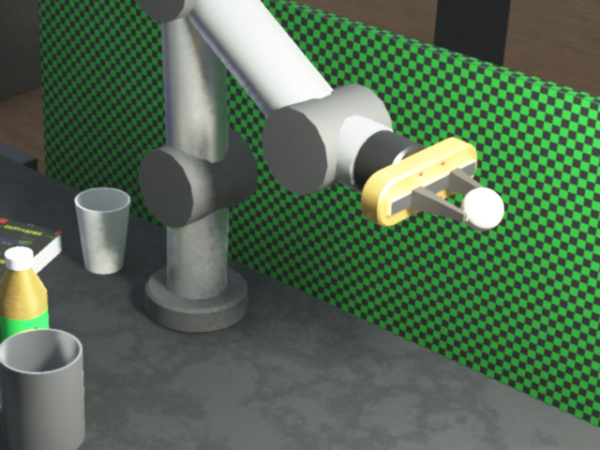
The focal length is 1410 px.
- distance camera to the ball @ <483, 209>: 1.38 m.
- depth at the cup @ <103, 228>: 1.82 m.
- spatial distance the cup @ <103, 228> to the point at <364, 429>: 0.46 m.
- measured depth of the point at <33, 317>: 1.56 m.
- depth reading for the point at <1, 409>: 1.50 m.
